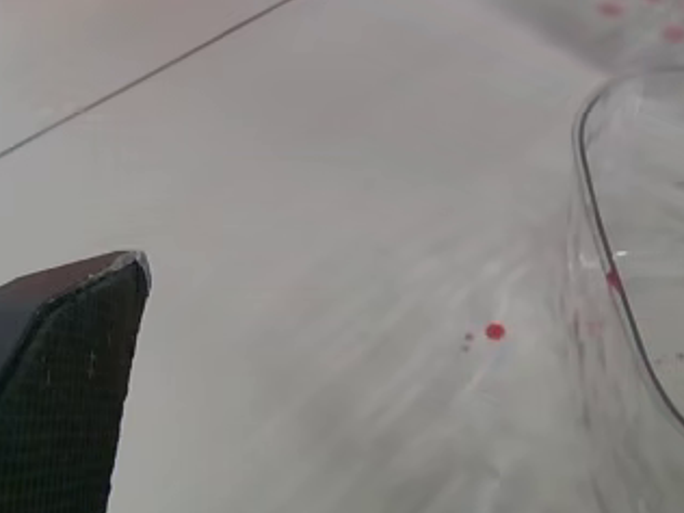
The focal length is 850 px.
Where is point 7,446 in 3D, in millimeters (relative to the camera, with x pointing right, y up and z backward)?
(-26, -15, -67)

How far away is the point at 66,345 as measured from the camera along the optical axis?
7.7 centimetres

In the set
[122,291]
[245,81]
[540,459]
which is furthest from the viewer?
[245,81]

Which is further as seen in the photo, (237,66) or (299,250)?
(237,66)

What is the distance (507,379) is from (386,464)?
0.162 ft

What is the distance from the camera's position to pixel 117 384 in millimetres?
89

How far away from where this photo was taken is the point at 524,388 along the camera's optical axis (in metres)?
0.270

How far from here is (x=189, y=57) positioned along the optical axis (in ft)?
1.271

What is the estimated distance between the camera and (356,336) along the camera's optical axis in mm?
283

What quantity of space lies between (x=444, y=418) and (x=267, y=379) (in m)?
0.057

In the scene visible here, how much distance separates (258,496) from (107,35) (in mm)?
248

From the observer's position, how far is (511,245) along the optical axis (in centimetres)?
30.9

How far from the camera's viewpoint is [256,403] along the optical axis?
26.5 cm

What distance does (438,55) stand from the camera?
1.270 feet

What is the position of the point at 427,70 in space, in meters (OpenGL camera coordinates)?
(0.038, 0.084, -0.379)

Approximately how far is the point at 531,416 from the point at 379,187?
4.31 inches

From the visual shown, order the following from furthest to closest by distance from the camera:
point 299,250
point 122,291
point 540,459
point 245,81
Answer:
point 245,81
point 299,250
point 540,459
point 122,291

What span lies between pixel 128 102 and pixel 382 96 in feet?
0.357

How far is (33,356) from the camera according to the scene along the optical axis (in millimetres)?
71

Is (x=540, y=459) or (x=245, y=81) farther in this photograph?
(x=245, y=81)

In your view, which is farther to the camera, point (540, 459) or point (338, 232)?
point (338, 232)

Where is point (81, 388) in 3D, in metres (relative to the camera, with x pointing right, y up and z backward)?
(-0.024, -0.012, -0.080)
